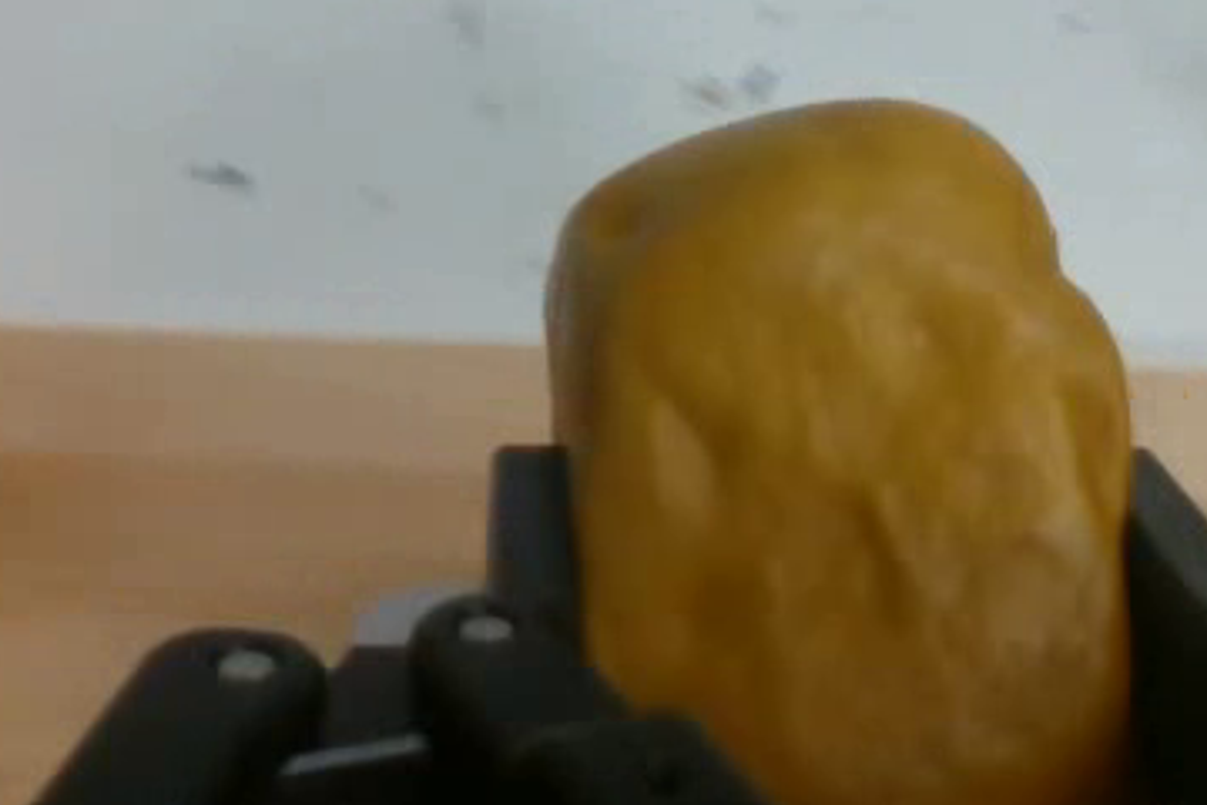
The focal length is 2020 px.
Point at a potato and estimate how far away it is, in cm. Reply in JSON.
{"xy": [849, 454], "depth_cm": 15.2}
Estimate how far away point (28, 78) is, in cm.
35.3
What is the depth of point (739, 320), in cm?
15.7
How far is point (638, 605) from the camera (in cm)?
15.2
